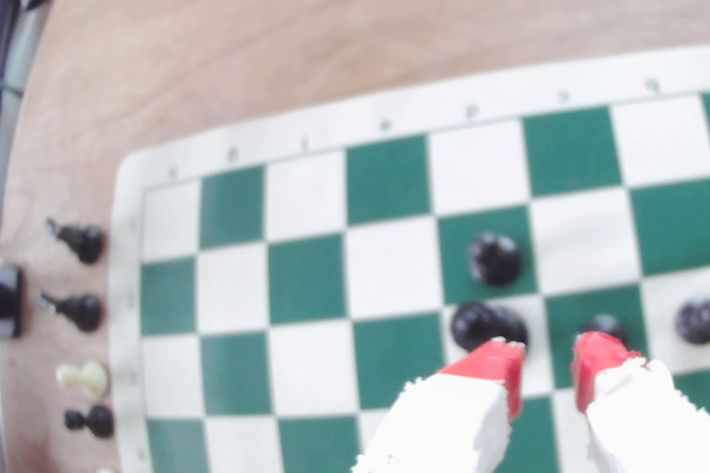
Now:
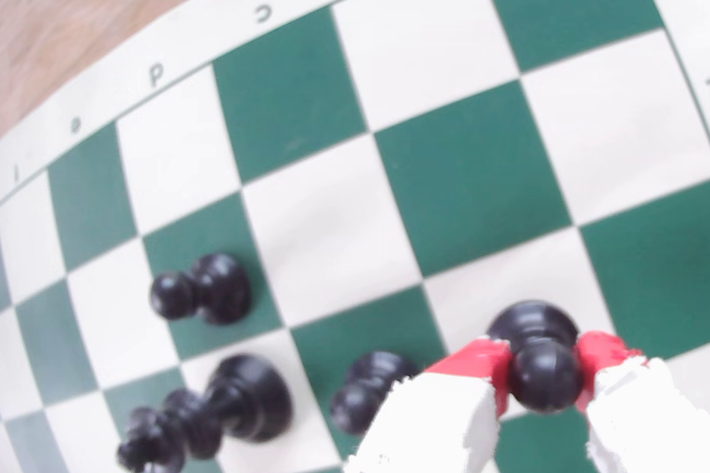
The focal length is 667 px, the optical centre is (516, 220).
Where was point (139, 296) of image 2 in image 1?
[423, 256]
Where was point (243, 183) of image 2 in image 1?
[532, 199]
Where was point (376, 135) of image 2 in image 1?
[629, 189]
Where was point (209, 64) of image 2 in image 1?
[518, 119]
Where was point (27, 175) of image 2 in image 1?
[318, 147]
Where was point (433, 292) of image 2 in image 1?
[646, 287]
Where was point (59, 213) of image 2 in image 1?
[353, 183]
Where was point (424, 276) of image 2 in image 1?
[642, 276]
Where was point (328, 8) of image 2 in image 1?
[608, 107]
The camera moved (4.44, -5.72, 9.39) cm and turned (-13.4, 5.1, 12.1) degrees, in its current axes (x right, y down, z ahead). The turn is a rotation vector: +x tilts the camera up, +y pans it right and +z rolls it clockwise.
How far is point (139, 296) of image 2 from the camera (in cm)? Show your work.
Same point in image 1: (423, 256)
Lens distortion: too large to triangulate
Depth by eye ≈ 15.7 cm
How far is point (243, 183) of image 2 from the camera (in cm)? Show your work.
Same point in image 1: (532, 199)
Lens distortion: too large to triangulate
Depth by eye ≈ 15.5 cm
